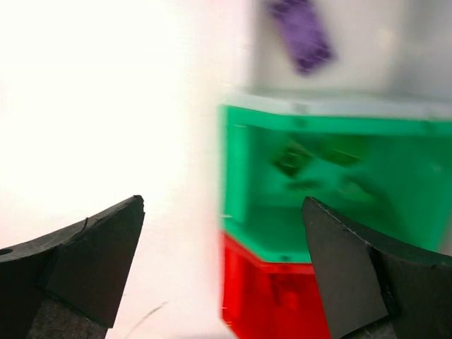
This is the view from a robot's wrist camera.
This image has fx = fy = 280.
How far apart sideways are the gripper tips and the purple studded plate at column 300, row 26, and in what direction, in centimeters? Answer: 5.9 cm right
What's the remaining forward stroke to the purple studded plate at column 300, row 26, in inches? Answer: 5.7 in
